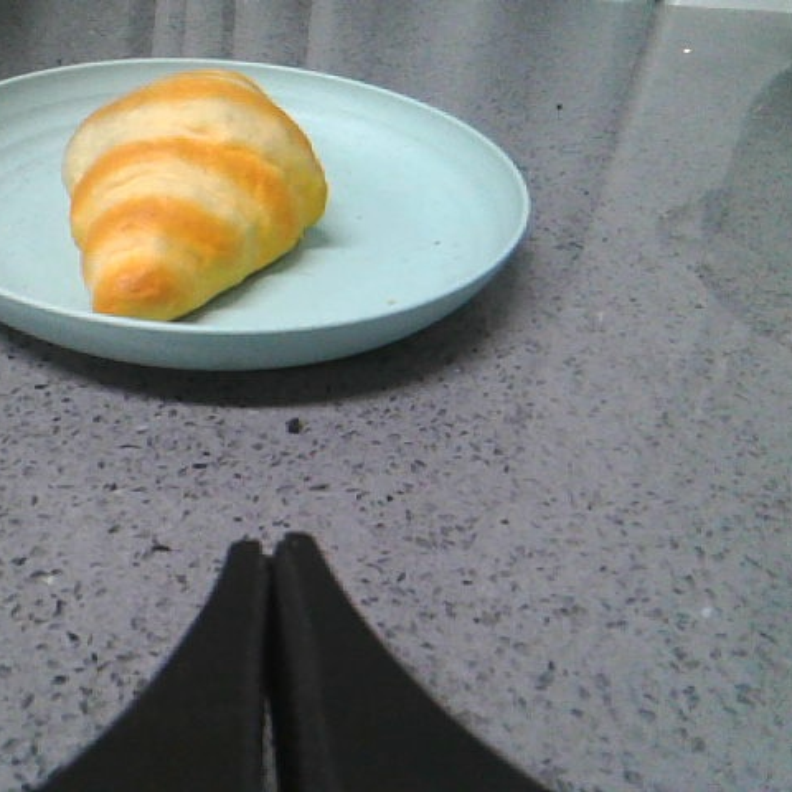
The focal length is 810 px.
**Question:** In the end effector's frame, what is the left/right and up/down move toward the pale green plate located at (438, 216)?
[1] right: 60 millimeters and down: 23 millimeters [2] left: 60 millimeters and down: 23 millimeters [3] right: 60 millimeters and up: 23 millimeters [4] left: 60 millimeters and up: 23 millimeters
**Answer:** 3

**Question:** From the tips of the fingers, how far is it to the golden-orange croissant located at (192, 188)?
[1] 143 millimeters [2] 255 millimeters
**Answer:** 1

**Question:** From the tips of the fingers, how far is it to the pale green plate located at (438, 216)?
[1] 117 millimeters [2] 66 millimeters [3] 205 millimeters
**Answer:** 3

